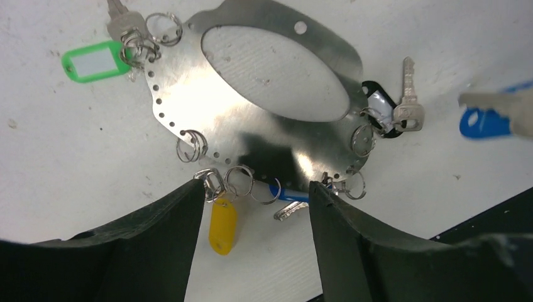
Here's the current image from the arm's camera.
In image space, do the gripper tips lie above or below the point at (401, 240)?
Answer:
above
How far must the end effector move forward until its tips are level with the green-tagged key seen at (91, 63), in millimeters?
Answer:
86 millimeters
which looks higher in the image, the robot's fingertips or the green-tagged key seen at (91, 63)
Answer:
the green-tagged key seen at (91, 63)
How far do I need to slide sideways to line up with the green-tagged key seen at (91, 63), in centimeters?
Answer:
11.7 centimeters left
